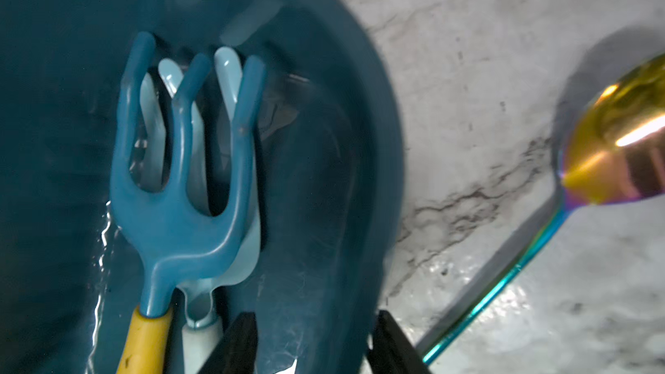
Looking at this photo, what's the depth of the yellow handle near (x=138, y=372), in mm? Number only.
Answer:
126
Is the yellow handle near (x=138, y=372) to the gripper's left or to its right?
Answer:
left
Per the end effector's camera, does it need to go up or down to point at the yellow handle near (x=138, y=372)?
Answer:
down
